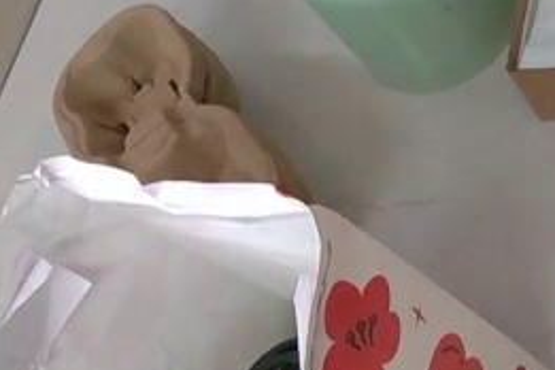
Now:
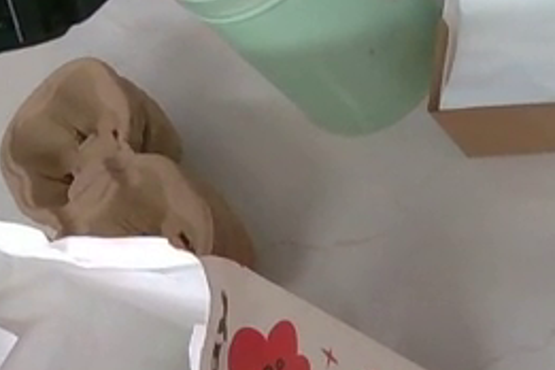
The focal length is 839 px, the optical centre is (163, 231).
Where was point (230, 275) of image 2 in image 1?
[333, 226]
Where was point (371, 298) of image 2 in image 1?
[433, 260]
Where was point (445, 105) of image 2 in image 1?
[525, 64]
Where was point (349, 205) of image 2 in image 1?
[413, 165]
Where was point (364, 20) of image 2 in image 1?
out of view
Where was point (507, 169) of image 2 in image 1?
out of view
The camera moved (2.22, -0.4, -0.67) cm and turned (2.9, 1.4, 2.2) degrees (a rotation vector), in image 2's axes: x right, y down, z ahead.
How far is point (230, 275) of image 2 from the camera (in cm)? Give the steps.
Same point in image 1: (333, 226)
Lens distortion: small
Corrected for the turn = (333, 226) rotated by (-2.9, -1.4, -2.2) degrees = (312, 262)
Parallax in x = 312 - 230 = 82 px
Pixels from centre = 312 - 163 = 149 px
Depth = (focal length × move right - pixels from centre × move ahead) / parallax = (839 × 2.22 - 149 × (-0.67)) / 82 = (1862.58 - (-99.83)) / 82 = 1962.41 / 82 = 23.9 cm
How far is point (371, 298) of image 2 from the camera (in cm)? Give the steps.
Same point in image 1: (433, 260)
Lens distortion: small
Corrected for the turn = (433, 260) rotated by (-2.9, -1.4, -2.2) degrees = (413, 292)
Parallax in x = 413 - 371 = 42 px
Pixels from centre = 413 - 163 = 250 px
Depth = (focal length × move right - pixels from centre × move ahead) / parallax = (839 × 2.22 - 250 × (-0.67)) / 42 = (1862.58 - (-167.5)) / 42 = 2030.08 / 42 = 48.3 cm
